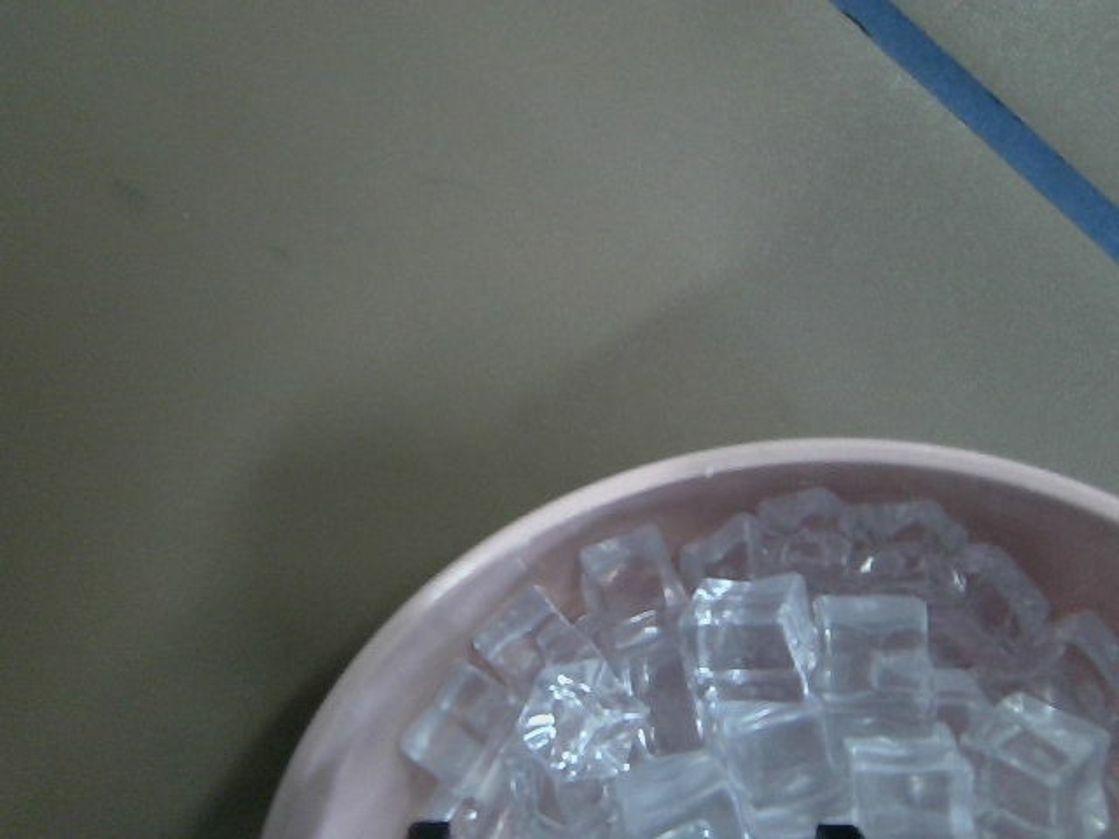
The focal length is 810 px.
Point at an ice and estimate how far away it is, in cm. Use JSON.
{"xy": [747, 633], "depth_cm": 17.3}
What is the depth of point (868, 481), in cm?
16.0
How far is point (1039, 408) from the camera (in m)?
0.216
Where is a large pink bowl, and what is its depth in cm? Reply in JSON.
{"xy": [347, 785], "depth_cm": 16.4}
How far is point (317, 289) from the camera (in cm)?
23.0
